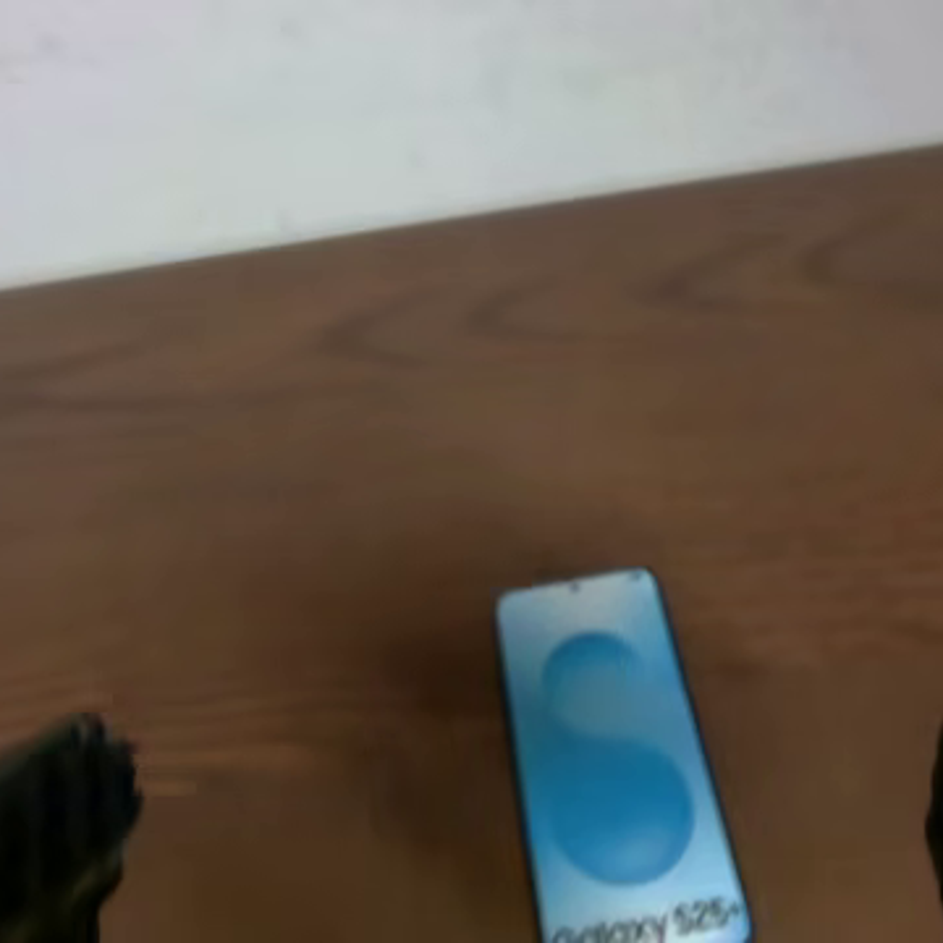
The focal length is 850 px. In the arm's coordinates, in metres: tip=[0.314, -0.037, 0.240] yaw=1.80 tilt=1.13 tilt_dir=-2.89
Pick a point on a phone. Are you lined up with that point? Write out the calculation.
Phone: at (622, 815)
Where the gripper would land if lowered straight down: below the image
Offset right in the image ≈ 0.021 m
Offset up in the image ≈ 0.066 m
Image right, in the arm's axes = (cos(yaw), sin(yaw)) = (cos(1.80), sin(1.80)) = (-0.227, 0.974)
Image up, in the arm's axes = (-sin(yaw), cos(yaw)) = (-0.974, -0.227)
Move = offset right × image right + offset up × image up = 0.021 × (-0.227, 0.974) + 0.066 × (-0.974, -0.227) = (-0.069, 0.005) m
New position = tip + move = (0.314, -0.037) + (-0.069, 0.005) = (0.245, -0.032) m
Distance to move = √((-0.069)² + 0.005²) = 0.069 m
Lined up (within 0.02 m)? 0.069 ≥ 0.02, so no
